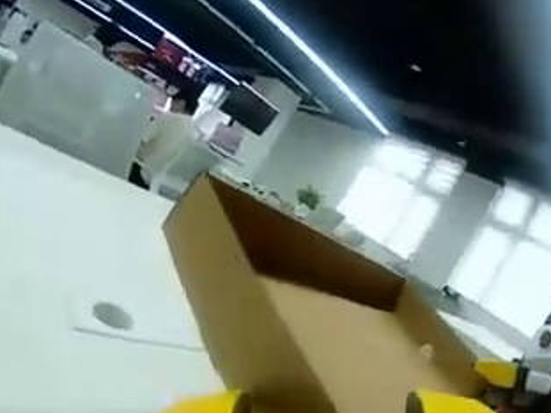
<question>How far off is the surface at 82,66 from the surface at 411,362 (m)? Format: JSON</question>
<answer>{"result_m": 1.01}</answer>
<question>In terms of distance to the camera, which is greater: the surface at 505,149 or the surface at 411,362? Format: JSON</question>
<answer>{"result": "surface at 505,149"}</answer>
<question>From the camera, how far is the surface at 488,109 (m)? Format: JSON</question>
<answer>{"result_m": 3.17}</answer>
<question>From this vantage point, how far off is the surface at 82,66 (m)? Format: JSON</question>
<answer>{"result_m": 0.87}</answer>
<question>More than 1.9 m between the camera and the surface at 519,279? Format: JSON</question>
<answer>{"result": true}</answer>
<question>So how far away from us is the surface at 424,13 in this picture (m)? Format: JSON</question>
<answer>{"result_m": 2.48}</answer>
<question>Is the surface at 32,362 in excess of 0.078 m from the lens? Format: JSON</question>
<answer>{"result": true}</answer>
